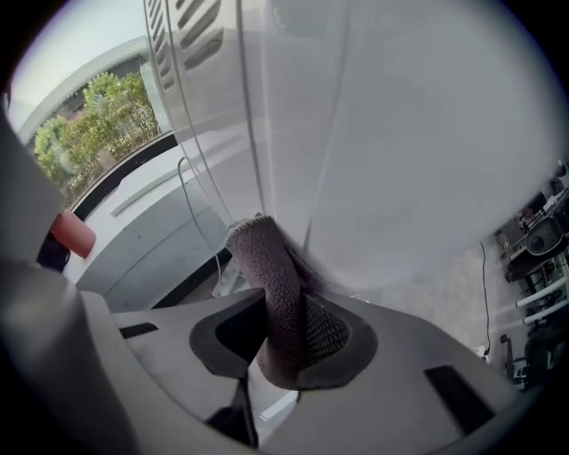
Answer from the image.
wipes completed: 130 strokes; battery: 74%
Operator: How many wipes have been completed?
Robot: 130 strokes
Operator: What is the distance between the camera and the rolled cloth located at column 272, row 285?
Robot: 9.1 cm from the camera.
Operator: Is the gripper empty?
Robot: No, it is holding a purplish-grey cloth.
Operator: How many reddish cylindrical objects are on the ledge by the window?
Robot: There is one reddish cylindrical object there.
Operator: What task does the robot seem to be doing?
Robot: It seems to be wiping a smooth white surface with a cloth.
